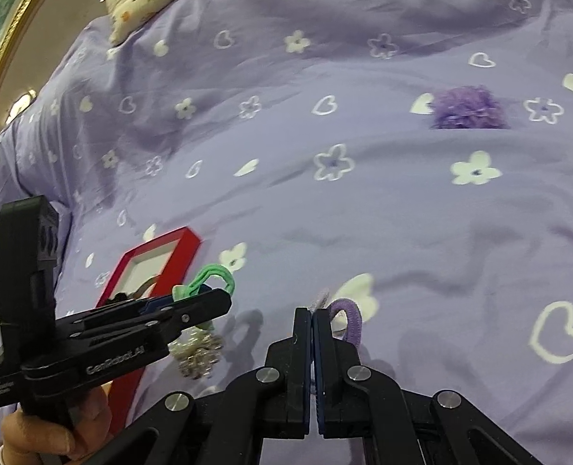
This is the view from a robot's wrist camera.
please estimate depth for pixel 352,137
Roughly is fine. ~32 cm.
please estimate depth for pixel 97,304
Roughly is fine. ~40 cm.
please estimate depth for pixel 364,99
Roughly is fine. ~35 cm.
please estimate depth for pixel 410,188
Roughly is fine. ~23 cm.
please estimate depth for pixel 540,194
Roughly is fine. ~15 cm.
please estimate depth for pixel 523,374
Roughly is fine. ~10 cm.
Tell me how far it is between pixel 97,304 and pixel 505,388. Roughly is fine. ~52 cm.
